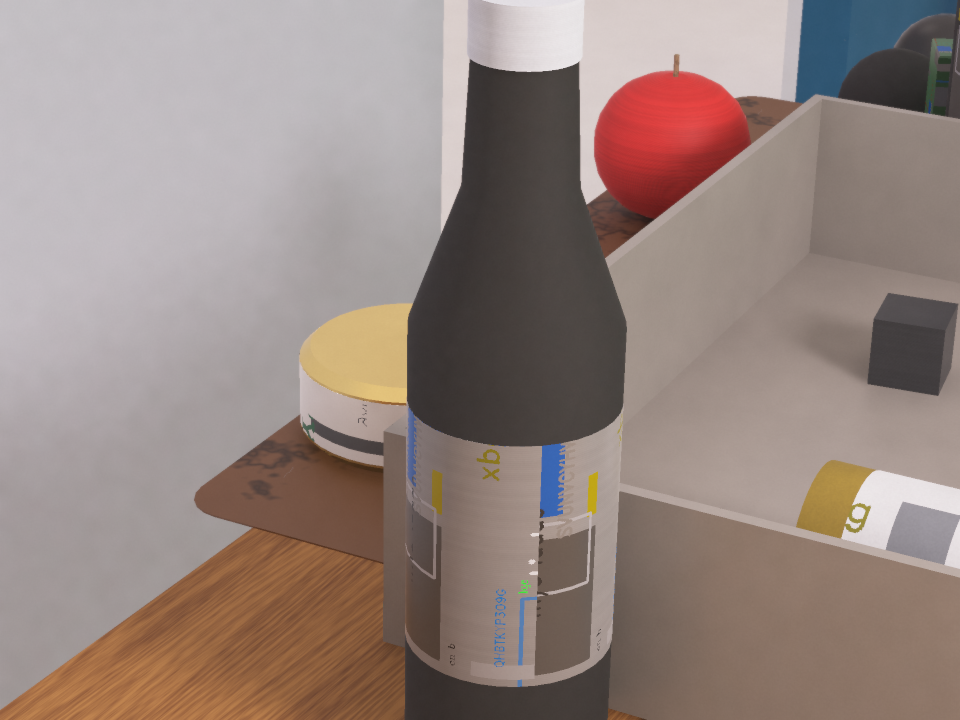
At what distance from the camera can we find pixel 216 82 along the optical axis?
127.4cm

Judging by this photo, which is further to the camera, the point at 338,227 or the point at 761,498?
the point at 338,227

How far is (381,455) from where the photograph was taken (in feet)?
2.79

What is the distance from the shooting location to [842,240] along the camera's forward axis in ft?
3.42

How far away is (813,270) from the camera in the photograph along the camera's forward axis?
1035mm

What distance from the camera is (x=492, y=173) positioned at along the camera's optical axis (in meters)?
0.61

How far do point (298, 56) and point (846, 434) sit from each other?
0.55 m

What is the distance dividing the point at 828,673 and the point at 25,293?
602 mm

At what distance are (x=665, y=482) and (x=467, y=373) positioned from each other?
0.24 m

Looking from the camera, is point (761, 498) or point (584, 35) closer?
point (761, 498)

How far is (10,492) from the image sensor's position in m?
1.20

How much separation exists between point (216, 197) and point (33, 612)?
24.7cm

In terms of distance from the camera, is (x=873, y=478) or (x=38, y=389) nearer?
(x=873, y=478)

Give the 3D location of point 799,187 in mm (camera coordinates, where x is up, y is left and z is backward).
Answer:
(75, -138, -1022)

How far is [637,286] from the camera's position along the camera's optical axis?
2.869ft

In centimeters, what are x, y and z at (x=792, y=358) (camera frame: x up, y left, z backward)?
(0.1, -12.6, -95.0)

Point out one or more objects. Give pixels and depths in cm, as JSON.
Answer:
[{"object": "bottle", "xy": [514, 401], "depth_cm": 62.1}]

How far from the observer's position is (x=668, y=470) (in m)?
0.86
